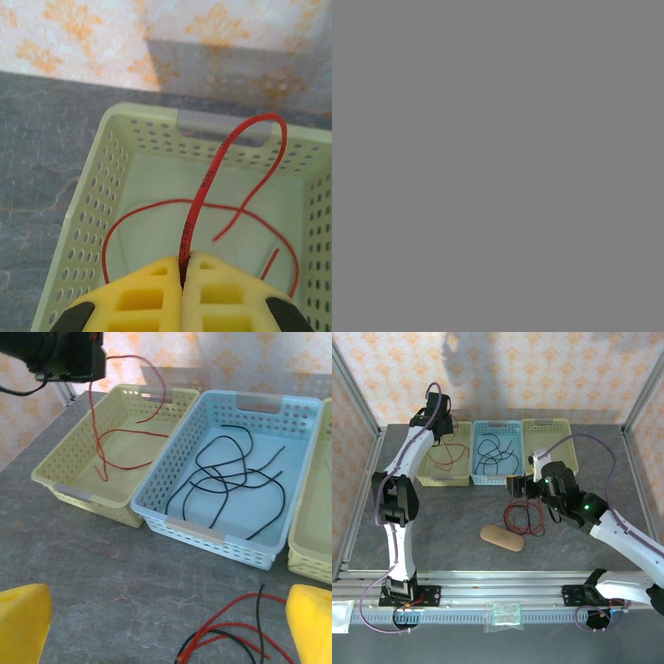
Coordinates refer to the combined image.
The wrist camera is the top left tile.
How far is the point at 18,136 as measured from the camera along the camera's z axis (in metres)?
0.342

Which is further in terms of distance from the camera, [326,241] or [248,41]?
[248,41]

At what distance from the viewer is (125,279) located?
72mm

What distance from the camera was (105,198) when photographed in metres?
0.254

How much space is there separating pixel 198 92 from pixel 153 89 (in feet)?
0.188

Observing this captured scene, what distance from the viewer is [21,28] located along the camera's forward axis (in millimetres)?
301

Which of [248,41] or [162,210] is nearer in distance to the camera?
[248,41]

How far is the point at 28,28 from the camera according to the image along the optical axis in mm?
298

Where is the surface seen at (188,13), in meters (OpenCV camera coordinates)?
(0.020, -0.133, 0.236)

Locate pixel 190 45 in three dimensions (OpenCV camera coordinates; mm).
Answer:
(24, -120, 268)

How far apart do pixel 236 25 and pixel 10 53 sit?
276 millimetres

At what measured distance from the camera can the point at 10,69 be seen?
0.376m

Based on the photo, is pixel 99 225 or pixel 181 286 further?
pixel 99 225

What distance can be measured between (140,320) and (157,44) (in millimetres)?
269

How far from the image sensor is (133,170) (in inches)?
11.90

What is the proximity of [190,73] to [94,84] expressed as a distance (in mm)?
132

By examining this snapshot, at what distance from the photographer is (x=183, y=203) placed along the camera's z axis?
0.940 ft
